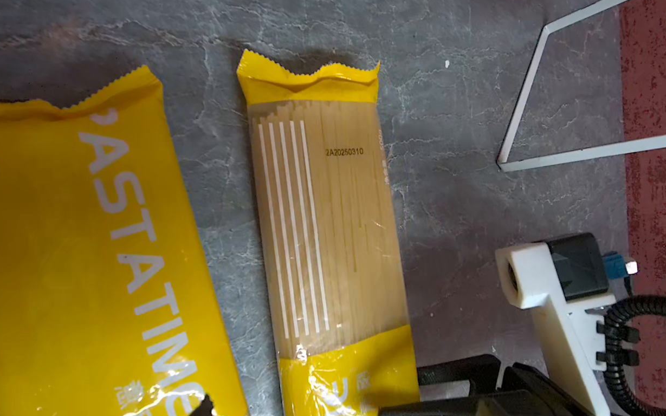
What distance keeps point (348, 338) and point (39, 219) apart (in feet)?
0.494

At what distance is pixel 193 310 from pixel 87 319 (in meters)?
0.038

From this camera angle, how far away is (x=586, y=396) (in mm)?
175

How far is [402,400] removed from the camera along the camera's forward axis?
21.8 centimetres

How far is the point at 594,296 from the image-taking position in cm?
18.7

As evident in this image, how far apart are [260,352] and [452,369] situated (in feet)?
0.406

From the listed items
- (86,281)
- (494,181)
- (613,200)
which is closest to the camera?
(86,281)

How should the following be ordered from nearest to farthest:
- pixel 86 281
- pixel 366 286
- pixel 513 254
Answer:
pixel 86 281 → pixel 513 254 → pixel 366 286

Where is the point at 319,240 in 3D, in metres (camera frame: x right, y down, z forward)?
(-0.007, 0.017, 0.203)

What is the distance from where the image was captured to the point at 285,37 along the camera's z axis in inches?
8.97

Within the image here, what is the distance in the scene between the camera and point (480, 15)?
355mm

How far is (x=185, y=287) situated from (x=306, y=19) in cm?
17.1

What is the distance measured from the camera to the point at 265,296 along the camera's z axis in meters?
0.209

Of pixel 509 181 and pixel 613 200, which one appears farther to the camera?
pixel 613 200

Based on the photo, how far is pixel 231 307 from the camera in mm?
198

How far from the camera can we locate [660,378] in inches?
22.34

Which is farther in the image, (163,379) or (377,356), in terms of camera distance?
(377,356)

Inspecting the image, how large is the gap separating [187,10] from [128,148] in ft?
0.278

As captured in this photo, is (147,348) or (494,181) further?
(494,181)

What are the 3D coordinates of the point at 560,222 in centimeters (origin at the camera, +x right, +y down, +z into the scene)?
(27.4, 1.6, 43.0)

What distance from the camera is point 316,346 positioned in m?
0.199

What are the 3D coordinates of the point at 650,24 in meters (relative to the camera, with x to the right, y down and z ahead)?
(0.538, -0.290, 0.605)

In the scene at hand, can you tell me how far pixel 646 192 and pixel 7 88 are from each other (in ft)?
2.609
